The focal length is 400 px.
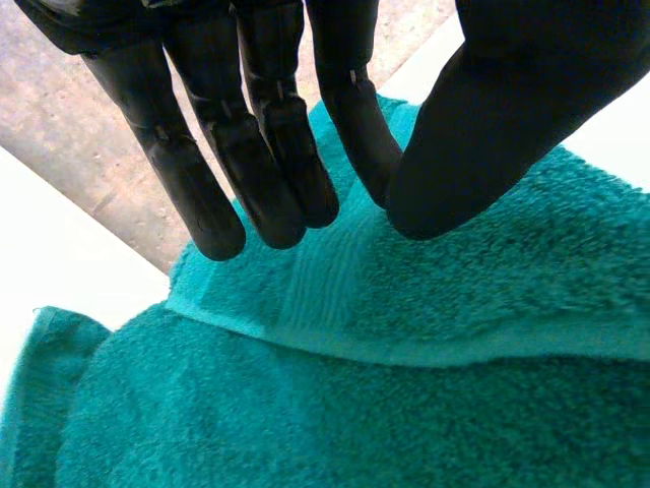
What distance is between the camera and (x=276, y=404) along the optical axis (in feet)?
0.464

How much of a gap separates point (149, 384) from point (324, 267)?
93 mm

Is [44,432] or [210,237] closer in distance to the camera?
[210,237]

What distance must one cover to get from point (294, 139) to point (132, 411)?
131mm

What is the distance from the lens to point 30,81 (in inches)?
15.95

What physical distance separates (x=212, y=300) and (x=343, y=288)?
7.2 centimetres

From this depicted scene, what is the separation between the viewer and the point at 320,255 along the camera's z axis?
0.171 meters

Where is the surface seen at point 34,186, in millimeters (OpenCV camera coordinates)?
(-290, -61, 392)

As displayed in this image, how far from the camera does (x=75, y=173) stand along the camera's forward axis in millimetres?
435

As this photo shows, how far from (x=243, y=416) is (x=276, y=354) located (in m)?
0.026

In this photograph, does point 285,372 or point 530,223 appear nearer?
point 530,223

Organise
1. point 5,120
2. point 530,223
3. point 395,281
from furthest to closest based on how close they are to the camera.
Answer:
point 5,120 → point 395,281 → point 530,223

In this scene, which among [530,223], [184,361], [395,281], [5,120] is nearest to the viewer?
[530,223]

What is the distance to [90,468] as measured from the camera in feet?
0.504

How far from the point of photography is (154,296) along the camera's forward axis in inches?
16.53

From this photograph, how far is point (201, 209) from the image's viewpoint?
0.399 ft

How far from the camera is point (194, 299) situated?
0.195 meters

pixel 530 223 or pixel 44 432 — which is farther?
pixel 44 432

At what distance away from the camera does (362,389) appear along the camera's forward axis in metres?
0.124

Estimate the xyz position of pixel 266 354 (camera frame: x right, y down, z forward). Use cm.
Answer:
(-2.4, 4.3, 16.1)

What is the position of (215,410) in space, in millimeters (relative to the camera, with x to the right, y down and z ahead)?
(-41, 60, 147)

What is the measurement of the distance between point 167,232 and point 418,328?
0.421 meters
